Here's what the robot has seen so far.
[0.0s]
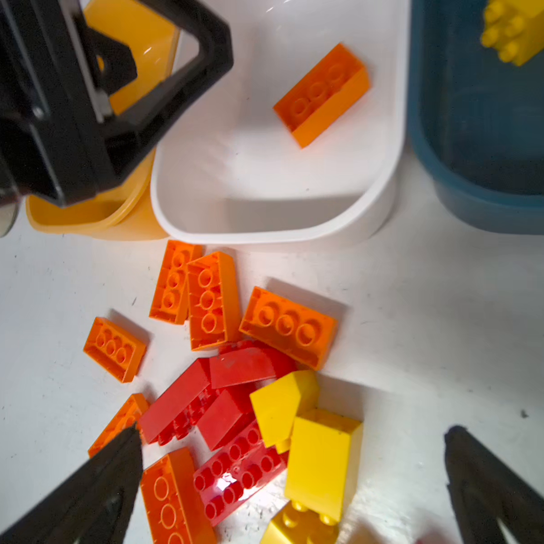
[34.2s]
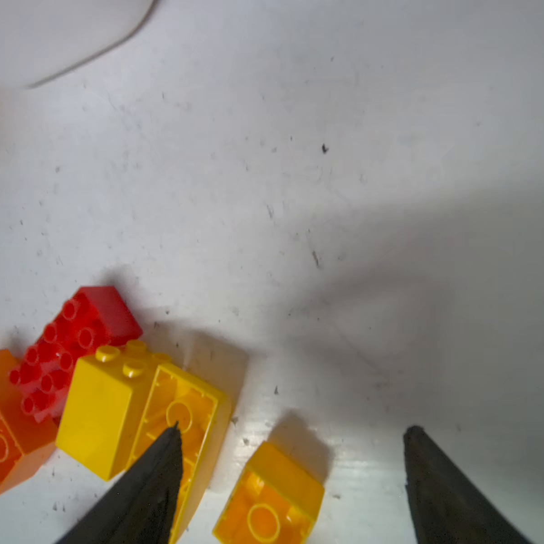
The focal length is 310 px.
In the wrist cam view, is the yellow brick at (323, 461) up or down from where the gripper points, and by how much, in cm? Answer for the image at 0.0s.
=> 6.7 centimeters down
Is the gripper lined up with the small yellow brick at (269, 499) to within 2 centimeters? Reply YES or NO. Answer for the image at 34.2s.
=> NO
